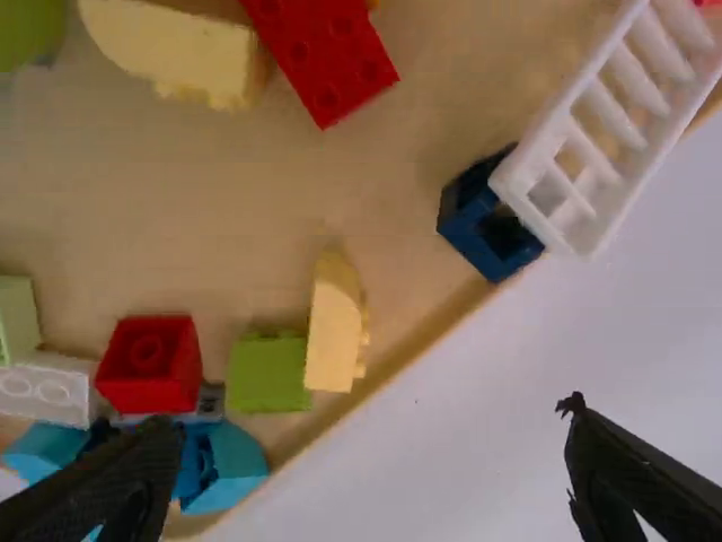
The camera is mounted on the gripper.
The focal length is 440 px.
Input: Taking the top-left corner as the origin, which would have the minimum y pixel coordinate, the dark blue block @ 482,228 or the green block @ 264,383?
Output: The dark blue block.
Input: After a horizontal mirror of the image, is the green block @ 264,383 found to the left or right of the red block @ 151,367?
Output: Left.
Input: Suppose the red block @ 151,367 got nudged directly toward the dark blue block @ 482,228. Would it move to the left or right in the image?
Output: Right.
Input: If the aim is to nudge the green block @ 264,383 so it ends up further from the dark blue block @ 482,228, should the gripper contact the green block @ 264,383 on its left or right side from the camera's perspective?
Output: Right.
Input: A scanner reads this picture one horizontal line at a time, beginning with the top line. Which of the dark blue block @ 482,228 or the red block @ 151,367 does it reach first?
Output: The dark blue block.
